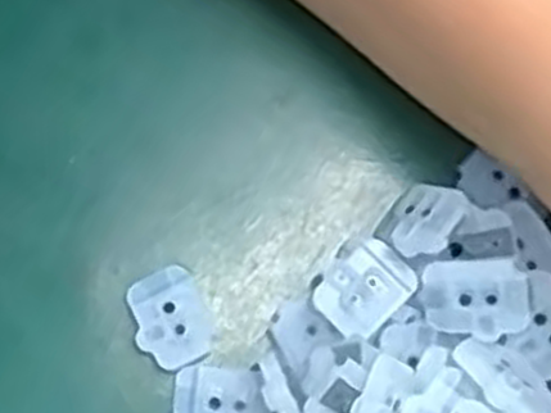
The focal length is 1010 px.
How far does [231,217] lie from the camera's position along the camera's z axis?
0.771ft

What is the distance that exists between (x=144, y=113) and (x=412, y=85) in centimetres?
6.3

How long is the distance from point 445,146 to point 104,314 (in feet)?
0.286

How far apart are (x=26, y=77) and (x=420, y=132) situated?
94 mm

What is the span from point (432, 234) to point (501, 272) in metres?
0.016

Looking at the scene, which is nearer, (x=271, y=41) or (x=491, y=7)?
(x=491, y=7)

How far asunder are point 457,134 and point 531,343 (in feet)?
0.161

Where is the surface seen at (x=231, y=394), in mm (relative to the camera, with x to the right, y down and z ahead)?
(-10, 41, 224)

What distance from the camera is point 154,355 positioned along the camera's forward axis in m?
0.225

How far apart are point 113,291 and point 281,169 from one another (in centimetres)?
4.8

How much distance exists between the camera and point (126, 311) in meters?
0.227

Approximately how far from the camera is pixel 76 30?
0.242m

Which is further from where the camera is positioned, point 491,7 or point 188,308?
point 188,308

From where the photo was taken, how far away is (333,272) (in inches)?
8.96

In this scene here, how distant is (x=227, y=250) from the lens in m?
0.233

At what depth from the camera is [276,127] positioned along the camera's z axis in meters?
0.240

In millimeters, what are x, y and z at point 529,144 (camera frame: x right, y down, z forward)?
(51, -13, 214)

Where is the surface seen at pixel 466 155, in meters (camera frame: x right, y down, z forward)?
(0.044, -0.012, 0.239)

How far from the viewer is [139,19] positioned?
9.62 inches

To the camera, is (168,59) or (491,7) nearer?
(491,7)

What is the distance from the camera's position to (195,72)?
242mm
